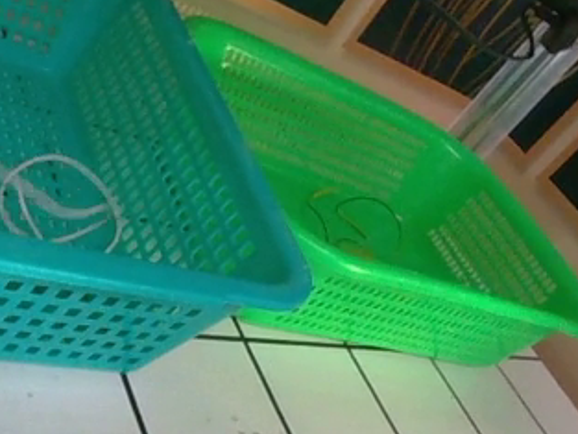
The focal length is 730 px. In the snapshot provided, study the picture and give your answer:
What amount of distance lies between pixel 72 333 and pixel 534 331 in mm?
383

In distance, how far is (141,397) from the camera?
369mm

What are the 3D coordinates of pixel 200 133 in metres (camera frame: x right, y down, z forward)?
(-0.051, -0.047, 0.425)

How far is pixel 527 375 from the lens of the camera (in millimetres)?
683

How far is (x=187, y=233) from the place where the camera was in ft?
1.310

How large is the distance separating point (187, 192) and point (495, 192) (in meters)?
0.399

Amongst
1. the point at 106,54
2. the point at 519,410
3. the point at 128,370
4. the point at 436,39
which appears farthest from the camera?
the point at 436,39

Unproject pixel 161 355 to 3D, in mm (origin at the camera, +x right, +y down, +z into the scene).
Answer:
(-65, 71, 364)

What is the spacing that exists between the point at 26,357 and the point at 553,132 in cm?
68.3

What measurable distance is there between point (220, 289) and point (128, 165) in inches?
7.37

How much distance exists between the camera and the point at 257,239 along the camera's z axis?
1.197 ft

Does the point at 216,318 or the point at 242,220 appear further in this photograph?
the point at 242,220

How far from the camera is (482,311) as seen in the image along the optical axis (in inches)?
20.18

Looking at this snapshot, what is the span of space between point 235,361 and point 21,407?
0.486 ft

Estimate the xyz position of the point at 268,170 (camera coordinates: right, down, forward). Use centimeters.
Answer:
(-1.8, -3.9, 64.6)

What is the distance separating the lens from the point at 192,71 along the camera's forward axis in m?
0.451

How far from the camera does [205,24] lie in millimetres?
554

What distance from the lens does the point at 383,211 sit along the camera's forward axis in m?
0.738

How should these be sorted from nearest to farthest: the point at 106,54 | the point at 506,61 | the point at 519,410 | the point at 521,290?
the point at 106,54 → the point at 519,410 → the point at 521,290 → the point at 506,61

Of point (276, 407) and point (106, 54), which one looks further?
point (106, 54)

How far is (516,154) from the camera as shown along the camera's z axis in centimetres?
87.4

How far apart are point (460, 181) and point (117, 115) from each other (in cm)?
38.0

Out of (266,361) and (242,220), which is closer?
(242,220)
